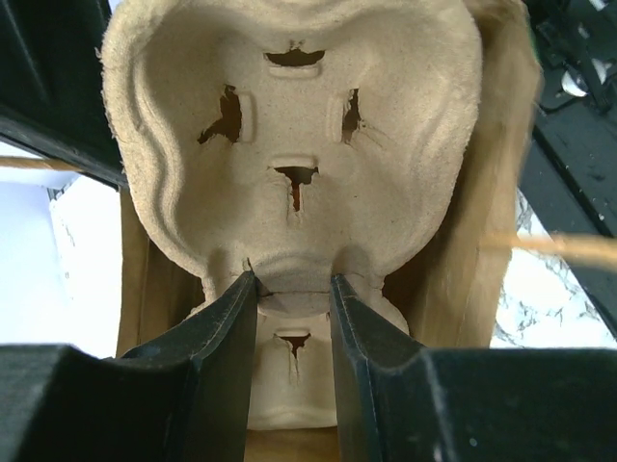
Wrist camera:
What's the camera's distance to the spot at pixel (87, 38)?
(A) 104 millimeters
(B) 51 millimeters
A
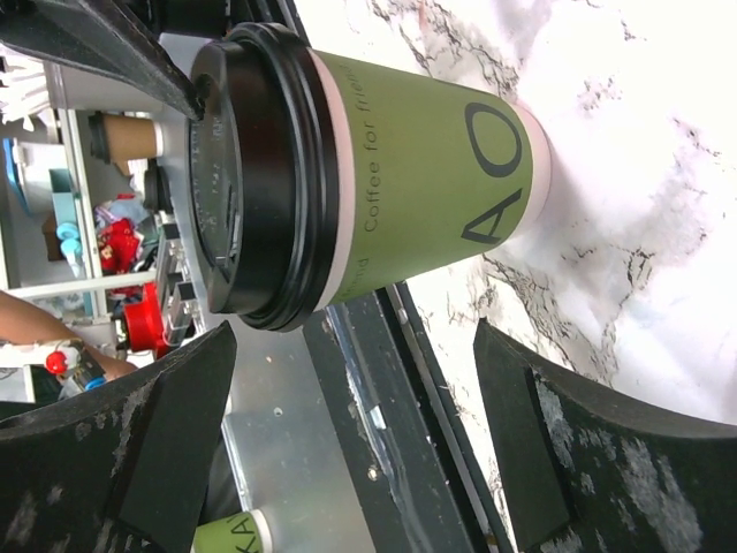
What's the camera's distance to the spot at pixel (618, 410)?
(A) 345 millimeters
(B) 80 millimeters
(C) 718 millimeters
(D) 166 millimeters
B
